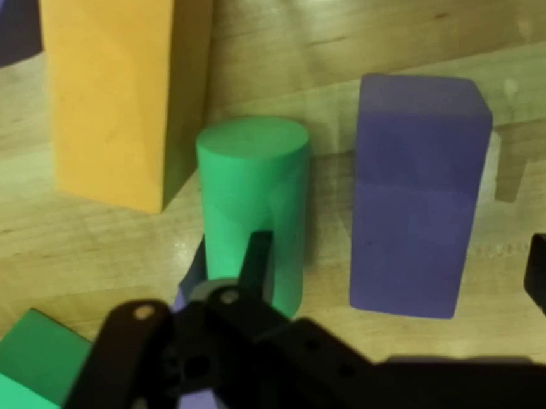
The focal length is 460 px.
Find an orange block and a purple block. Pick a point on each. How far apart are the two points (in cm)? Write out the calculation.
Orange block: pixel (126, 19), depth ≈ 12.5 cm
Purple block: pixel (425, 115), depth ≈ 12.5 cm
Offset across the image ≈ 8.4 cm
Depth offset = 12.5 - 12.5 = 0.0 cm
Total distance = √(offset across the image² + depth offset²) = √(8.4² + 0.0²) = 8.4 cm
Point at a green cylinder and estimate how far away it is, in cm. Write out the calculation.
Position in the image: (253, 150)
Edges: (203, 217), (304, 217)
Span in pixels = 304 - 203 = 101 px
True span ≈ 3.4 cm
Depth = focal length × true span / span in pixels = 460 × 3.4 / 101 = 15.5 cm
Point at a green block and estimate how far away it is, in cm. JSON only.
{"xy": [14, 392], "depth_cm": 21.3}
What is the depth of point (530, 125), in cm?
16.4
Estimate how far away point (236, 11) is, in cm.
15.7
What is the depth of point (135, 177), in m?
0.148
